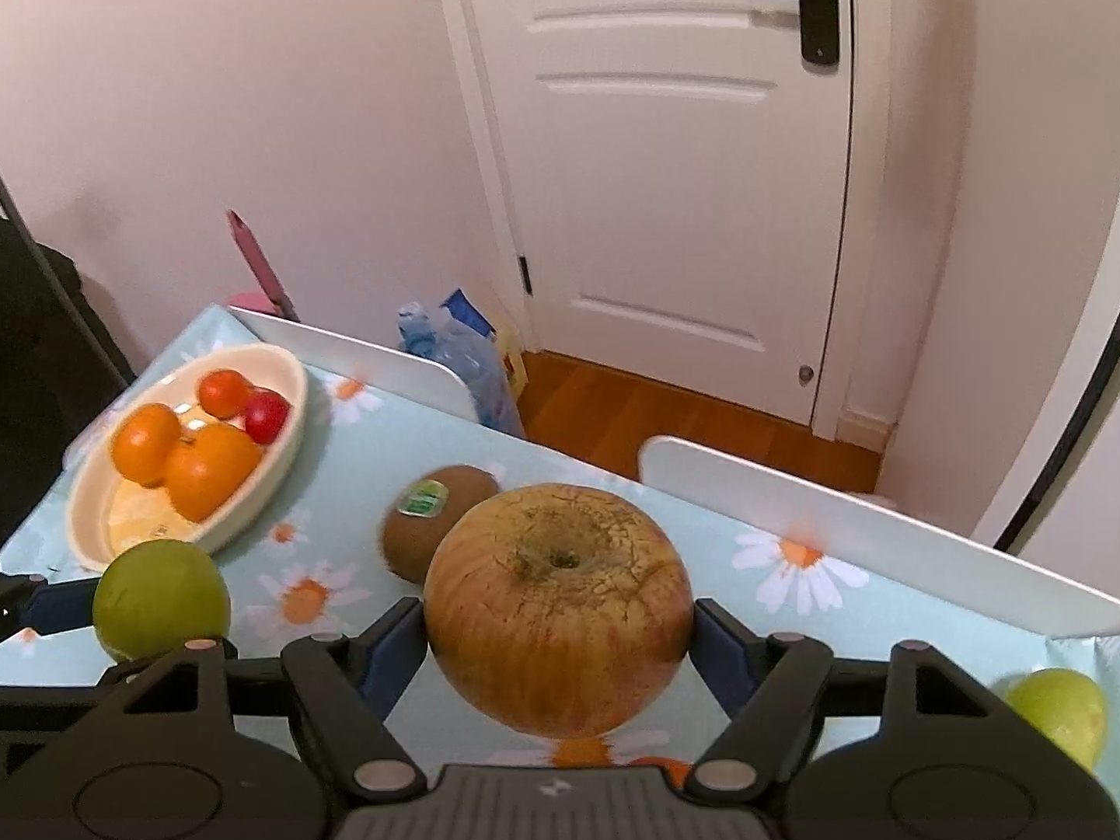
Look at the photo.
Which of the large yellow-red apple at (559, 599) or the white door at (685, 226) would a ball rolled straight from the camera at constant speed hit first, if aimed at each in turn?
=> the large yellow-red apple
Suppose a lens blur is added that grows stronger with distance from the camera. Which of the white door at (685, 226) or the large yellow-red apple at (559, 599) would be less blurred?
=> the large yellow-red apple
